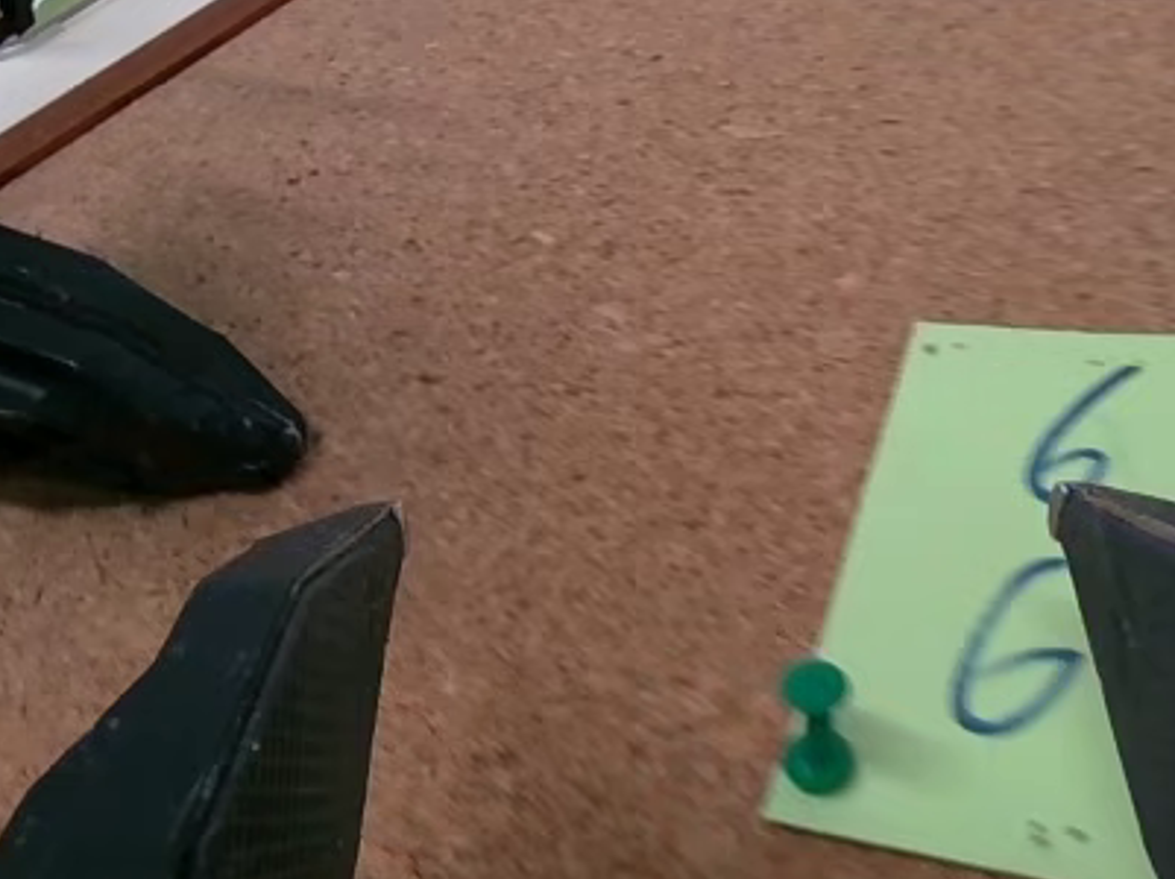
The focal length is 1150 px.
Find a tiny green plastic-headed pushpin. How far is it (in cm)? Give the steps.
Position in the image: (821, 763)
Endpoints: (818, 660), (818, 792)
Span in the image = 792 − 660 = 132 px
Physical span ≈ 1.3 cm
Distance from the camera = focal length × physical span ÷ span in the image = 1150 × 1.3 ÷ 132 = 11.3 cm
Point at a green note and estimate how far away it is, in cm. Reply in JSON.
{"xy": [983, 748], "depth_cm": 11.6}
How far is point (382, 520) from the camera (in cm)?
9.9
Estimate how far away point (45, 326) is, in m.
0.161
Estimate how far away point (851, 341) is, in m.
0.162
